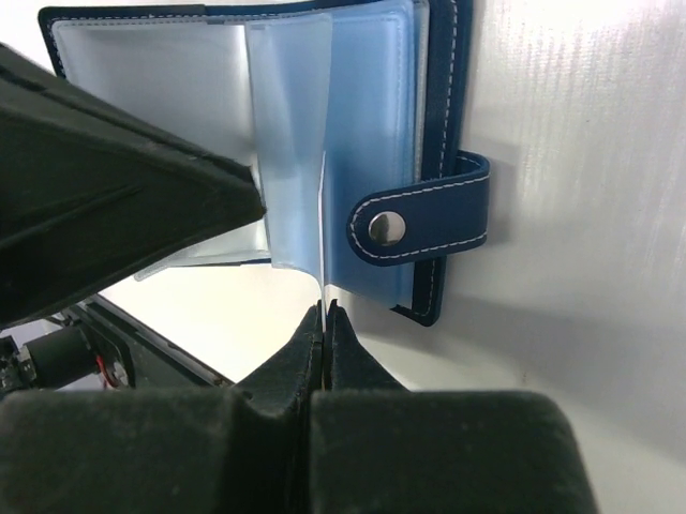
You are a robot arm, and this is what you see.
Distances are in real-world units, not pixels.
Input: Please compute the straight-line distance between the spot at pixel <262, 145> and the spot at pixel <50, 388>. A rough figure will do. Write numbers in words.
Output: Four hundred fifty-two millimetres
Input: Depth order question: does the spot at pixel <50, 388> come after the spot at pixel <262, 145> going away from the camera? Answer yes or no.
Output: Yes
Input: Give me the depth of the spot at pixel <123, 21>. A rough figure will do. Write numbers in words.
Output: One hundred thirty-five millimetres
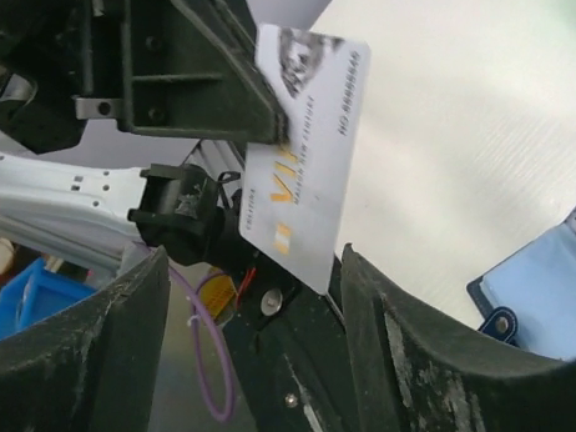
Input: Please compute the straight-line distance between the spot at pixel <384, 177> and the spot at pixel <438, 110>. A rough figure will do. Write numbers in words.
Output: Seventy-eight millimetres
Input: Depth order question: does the spot at pixel <3, 15> come after the spot at pixel <170, 216> going away from the camera? Answer yes or no.
Output: No
Input: Give me the depth of the spot at pixel <418, 340>. A rough figure will do. Write numbers in words.
Output: Eighty-three millimetres
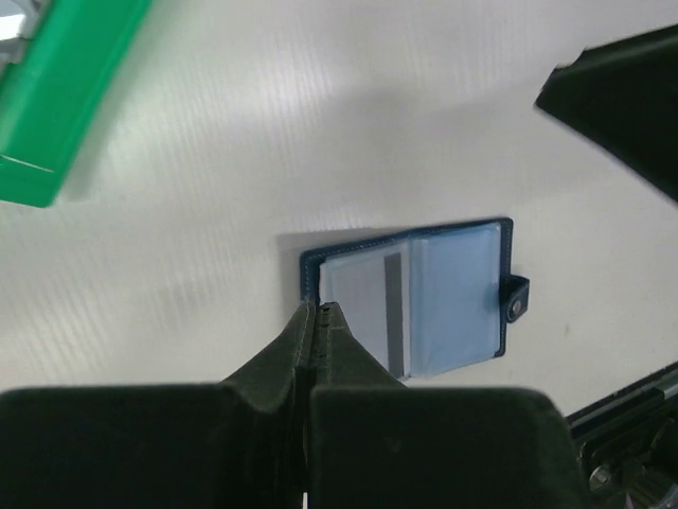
Input: Please compute the straight-line distance between the spot at pixel <519, 356> and the spot at pixel <225, 355>. A rough figure will do. Write numbers in words.
Output: Two hundred twenty-three millimetres
Input: Depth order question: does the spot at pixel <628, 72> come after the spot at pixel <225, 355> going away from the camera? Answer yes or no.
Output: No
Input: Give me the depth of the spot at pixel <386, 229>. A rough figure will do. Write numbers in words.
Output: Two hundred fifty-three millimetres
